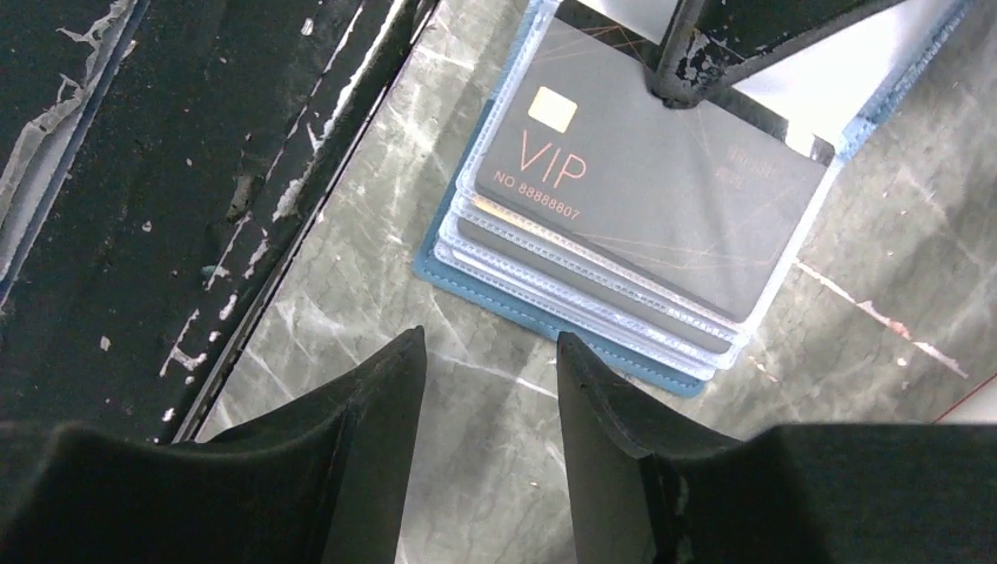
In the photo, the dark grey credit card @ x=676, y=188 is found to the right of the gripper.
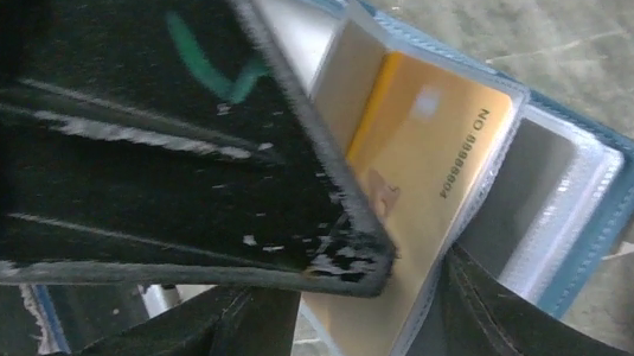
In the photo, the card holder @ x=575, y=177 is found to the right of the gripper.
